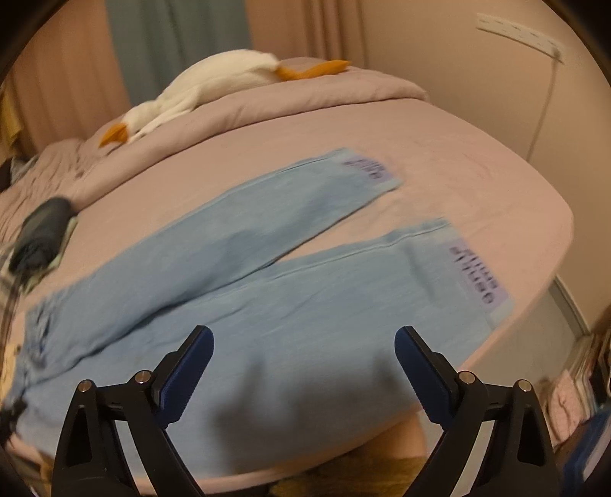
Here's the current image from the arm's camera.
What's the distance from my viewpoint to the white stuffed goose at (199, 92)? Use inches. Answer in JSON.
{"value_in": 21.5}
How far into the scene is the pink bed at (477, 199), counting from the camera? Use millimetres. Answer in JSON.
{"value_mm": 271}
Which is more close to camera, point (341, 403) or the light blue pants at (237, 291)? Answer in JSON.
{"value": "point (341, 403)"}
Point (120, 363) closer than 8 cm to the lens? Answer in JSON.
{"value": false}
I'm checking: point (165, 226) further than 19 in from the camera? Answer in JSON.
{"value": false}
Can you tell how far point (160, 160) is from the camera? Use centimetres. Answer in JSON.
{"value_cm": 50.7}
